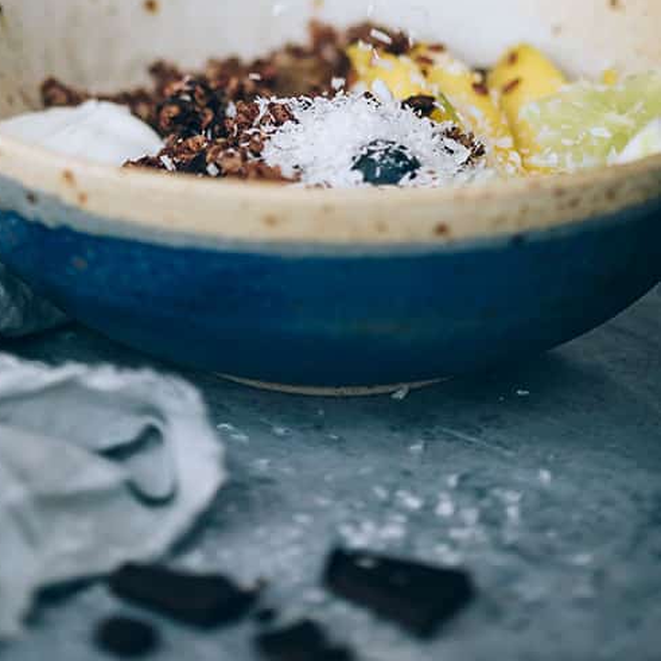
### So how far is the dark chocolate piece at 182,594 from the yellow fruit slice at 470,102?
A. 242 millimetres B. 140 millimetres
B.

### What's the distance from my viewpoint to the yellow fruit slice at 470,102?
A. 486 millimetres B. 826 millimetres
A.

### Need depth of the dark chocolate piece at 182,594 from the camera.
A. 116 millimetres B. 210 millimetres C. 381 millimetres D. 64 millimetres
C.

